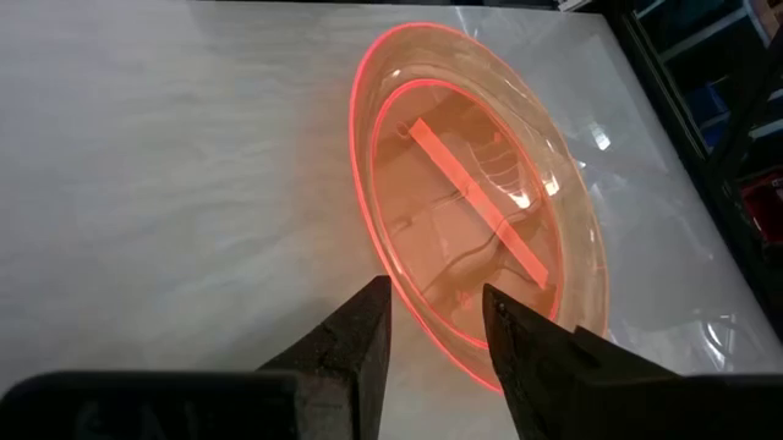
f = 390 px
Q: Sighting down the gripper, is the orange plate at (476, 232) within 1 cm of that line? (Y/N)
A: N.
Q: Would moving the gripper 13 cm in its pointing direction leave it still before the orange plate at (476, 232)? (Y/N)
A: N.
